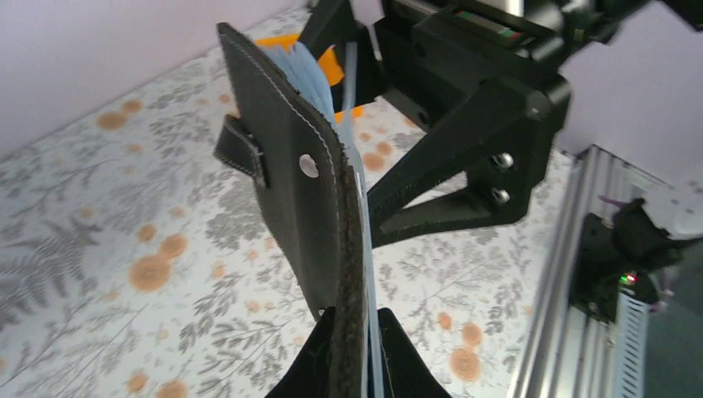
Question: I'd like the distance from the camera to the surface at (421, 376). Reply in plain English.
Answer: The surface at (421, 376) sits 6.1 centimeters from the camera.

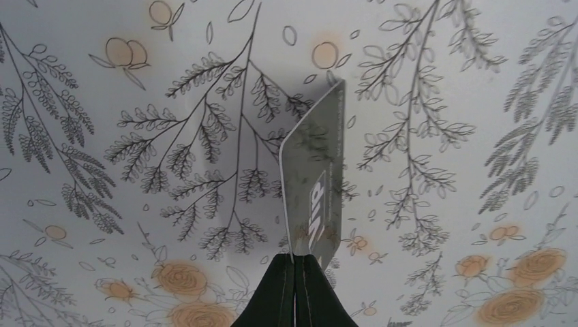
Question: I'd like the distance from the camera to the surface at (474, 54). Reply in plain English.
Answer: The surface at (474, 54) sits 10.3 centimeters from the camera.

